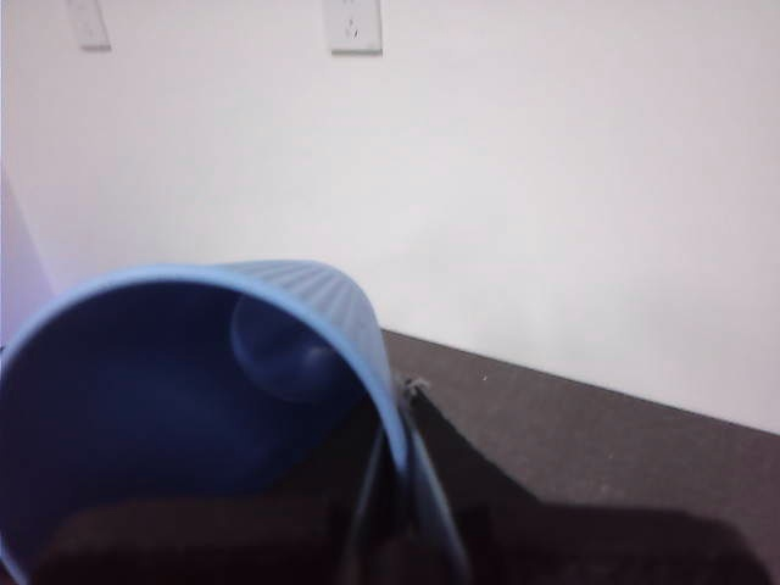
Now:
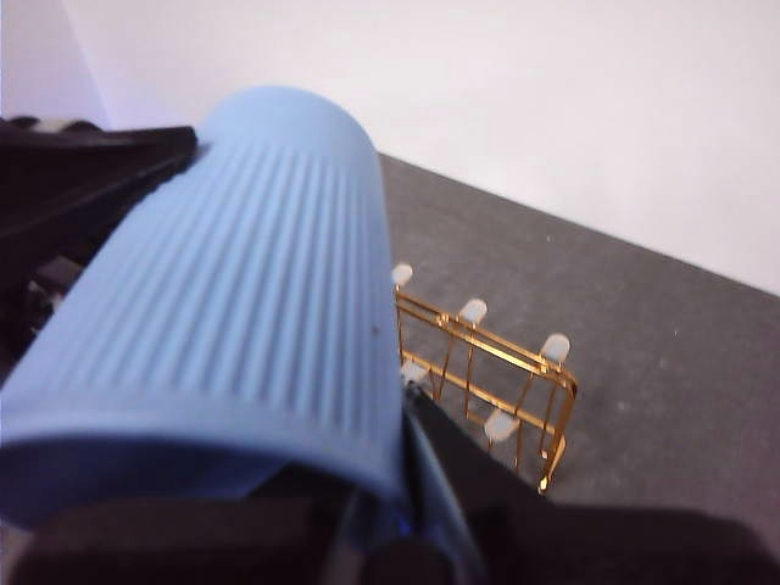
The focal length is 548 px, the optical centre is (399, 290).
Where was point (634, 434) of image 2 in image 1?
hidden
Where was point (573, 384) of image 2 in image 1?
hidden
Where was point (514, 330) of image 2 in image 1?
hidden
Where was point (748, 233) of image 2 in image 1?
[655, 359]
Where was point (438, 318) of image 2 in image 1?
hidden
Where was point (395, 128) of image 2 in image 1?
hidden
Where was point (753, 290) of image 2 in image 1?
[671, 410]
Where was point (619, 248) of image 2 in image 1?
[549, 382]
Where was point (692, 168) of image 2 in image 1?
[596, 308]
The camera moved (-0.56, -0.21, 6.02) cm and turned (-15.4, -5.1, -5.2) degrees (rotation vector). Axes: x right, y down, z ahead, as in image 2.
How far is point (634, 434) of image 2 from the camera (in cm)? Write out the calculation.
In image 1: hidden, so can't triangulate
Depth by eye ≈ 56.3 cm
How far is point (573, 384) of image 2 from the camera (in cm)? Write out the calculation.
In image 1: hidden, so can't triangulate
Depth by eye ≈ 41.2 cm
